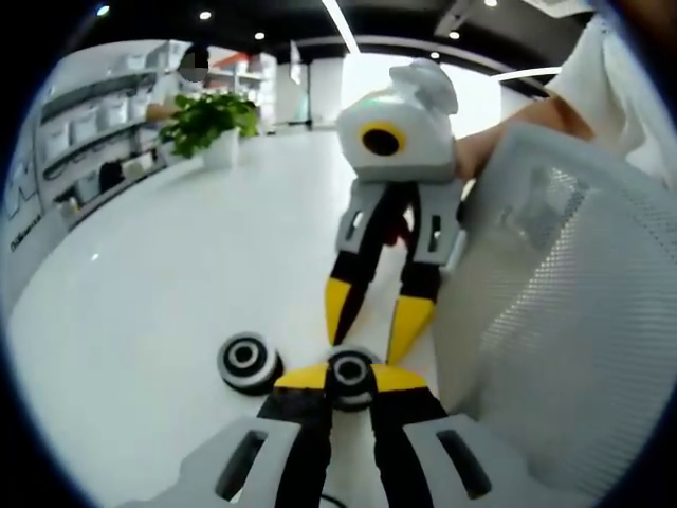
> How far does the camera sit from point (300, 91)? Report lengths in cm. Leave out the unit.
369
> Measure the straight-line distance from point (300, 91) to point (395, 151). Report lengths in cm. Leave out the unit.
504
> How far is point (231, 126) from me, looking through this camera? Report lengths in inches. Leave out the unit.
22
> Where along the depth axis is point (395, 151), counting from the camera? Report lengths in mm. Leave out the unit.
123
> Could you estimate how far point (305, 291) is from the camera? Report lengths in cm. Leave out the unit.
20
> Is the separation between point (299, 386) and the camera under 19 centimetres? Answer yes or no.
yes
